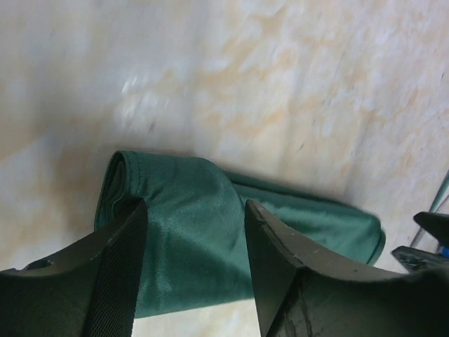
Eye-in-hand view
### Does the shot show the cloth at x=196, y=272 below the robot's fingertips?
Yes.

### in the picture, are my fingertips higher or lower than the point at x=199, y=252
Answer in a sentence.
In the picture, the fingertips appear higher than the point at x=199, y=252.

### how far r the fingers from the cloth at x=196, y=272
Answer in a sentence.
The cloth at x=196, y=272 lies roughly 1.9 inches from the fingertips.

